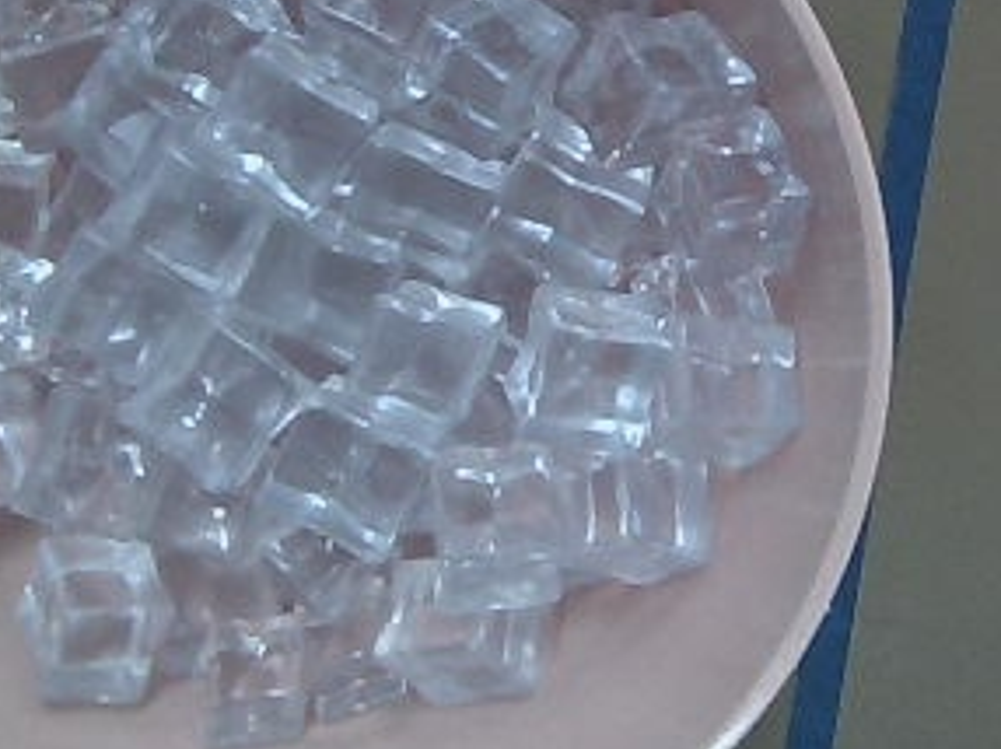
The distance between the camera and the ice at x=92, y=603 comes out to 300mm.
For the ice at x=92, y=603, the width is 28mm.
